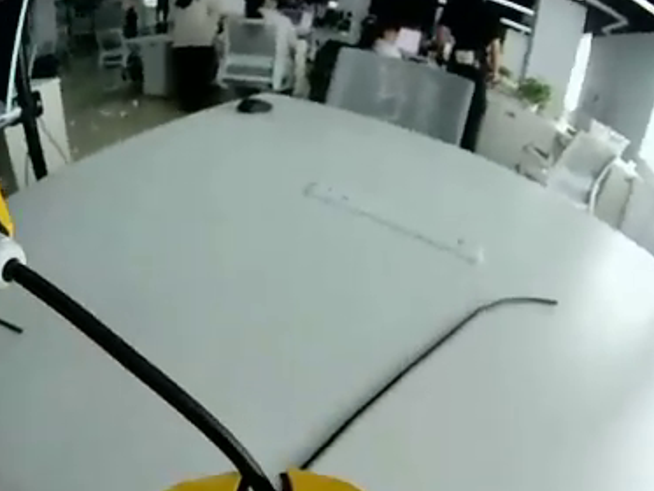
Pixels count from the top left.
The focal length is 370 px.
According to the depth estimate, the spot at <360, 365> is thirty-four centimetres from the camera.
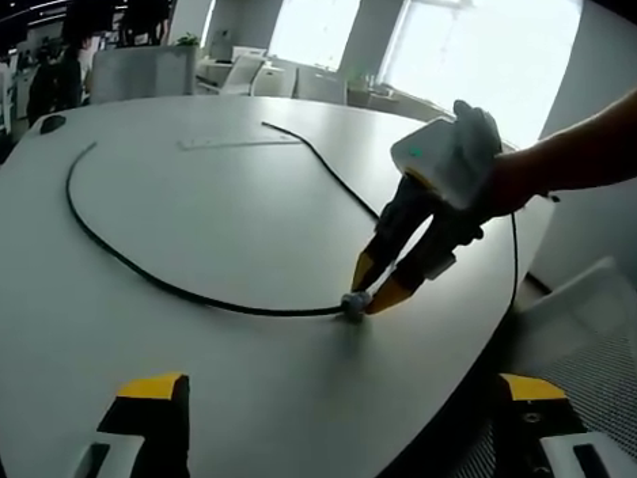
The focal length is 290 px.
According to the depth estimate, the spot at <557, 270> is one hundred seventy-six centimetres from the camera.
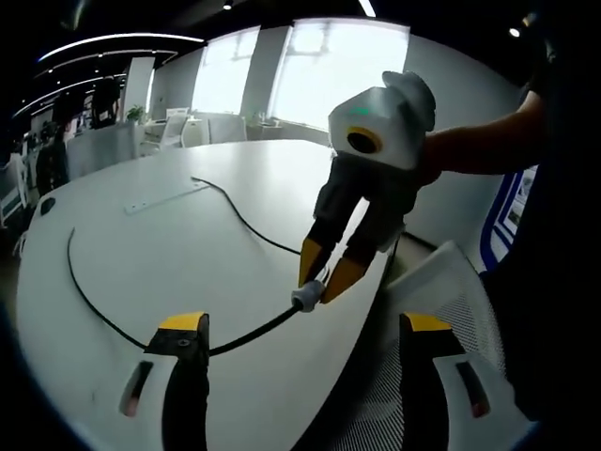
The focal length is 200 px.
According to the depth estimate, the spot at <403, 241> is two hundred twenty-three centimetres from the camera.
